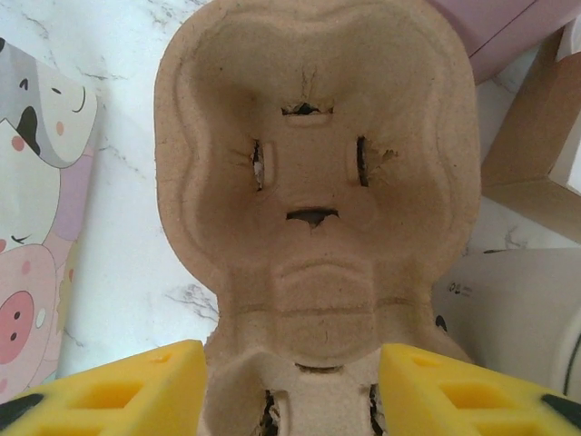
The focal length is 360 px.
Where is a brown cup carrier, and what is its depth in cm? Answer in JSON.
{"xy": [318, 182], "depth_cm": 15.8}
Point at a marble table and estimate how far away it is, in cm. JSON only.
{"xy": [136, 245], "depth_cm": 19.4}
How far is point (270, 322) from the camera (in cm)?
11.8
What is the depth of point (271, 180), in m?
0.16
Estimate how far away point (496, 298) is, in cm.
13.2
